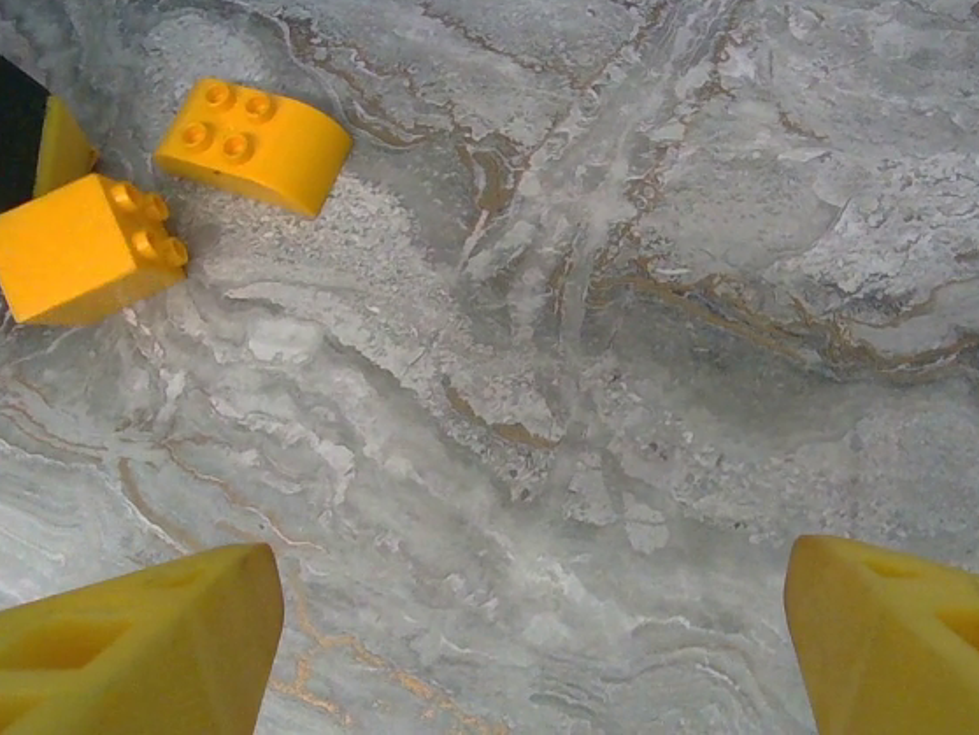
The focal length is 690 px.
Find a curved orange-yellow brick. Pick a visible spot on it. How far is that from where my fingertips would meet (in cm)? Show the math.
Where the fingertips would meet: pixel (534, 574), depth ≈ 9.3 cm
Curved orange-yellow brick: pixel (253, 146), depth ≈ 22.1 cm
Forward = object depth - fingertip depth = 22.1 - 9.3 = 12.8 cm
Right of the fingertips ≈ -9.0 cm
Down from the fingertips ≈ -9.0 cm
Straight-line distance = √(forward² + right² + down²) = √(12.8² + (-9.0)² + (-9.0)²) = 18.1 cm
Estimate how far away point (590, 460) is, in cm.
19.6
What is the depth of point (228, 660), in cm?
8.0
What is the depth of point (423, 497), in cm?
19.8
